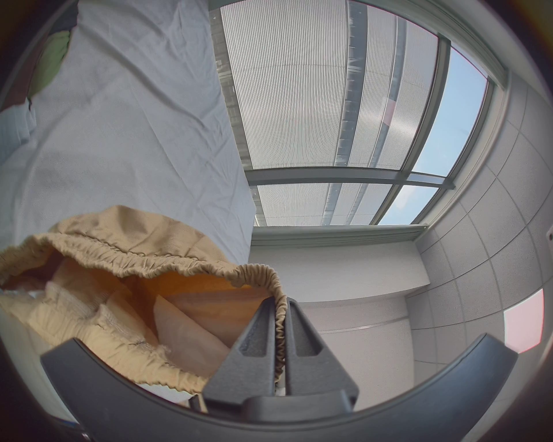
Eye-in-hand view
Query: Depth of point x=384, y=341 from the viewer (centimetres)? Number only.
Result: 173
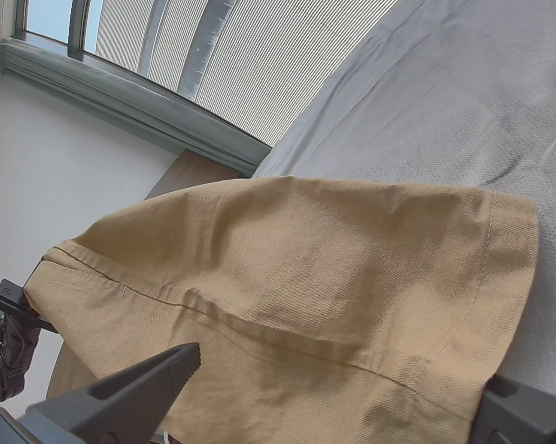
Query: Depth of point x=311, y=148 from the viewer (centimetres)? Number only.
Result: 47
